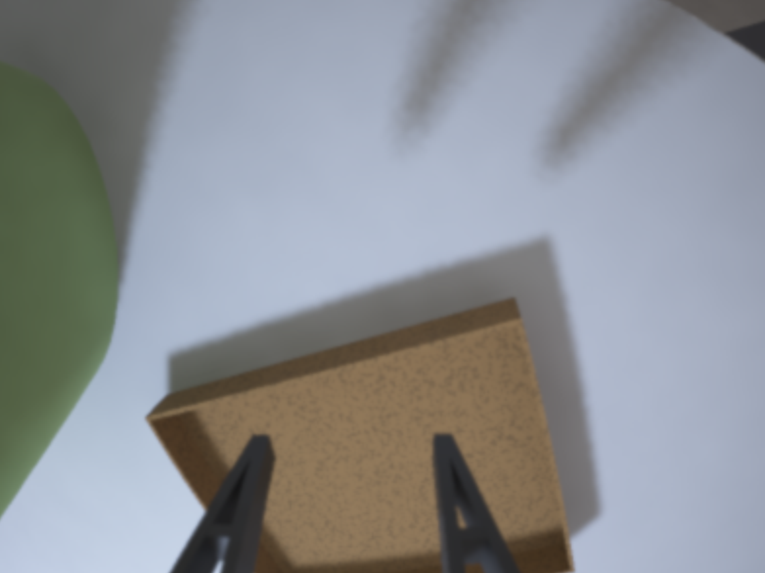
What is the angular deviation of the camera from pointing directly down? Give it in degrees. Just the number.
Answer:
20
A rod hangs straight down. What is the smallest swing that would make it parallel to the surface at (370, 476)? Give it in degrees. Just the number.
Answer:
90
